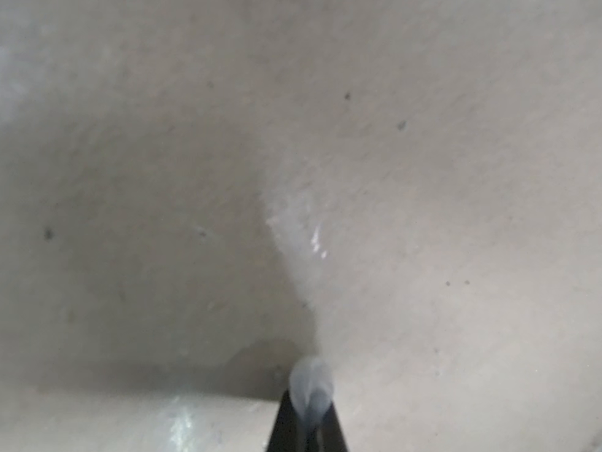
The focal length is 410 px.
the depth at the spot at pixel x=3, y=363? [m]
0.074 m

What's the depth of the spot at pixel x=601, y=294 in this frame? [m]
0.127 m

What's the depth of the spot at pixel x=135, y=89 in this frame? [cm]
5.4 cm

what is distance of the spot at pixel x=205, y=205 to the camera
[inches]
2.7 in

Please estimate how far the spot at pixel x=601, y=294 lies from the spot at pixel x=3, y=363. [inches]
6.0 in

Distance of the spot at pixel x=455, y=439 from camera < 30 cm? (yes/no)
Yes

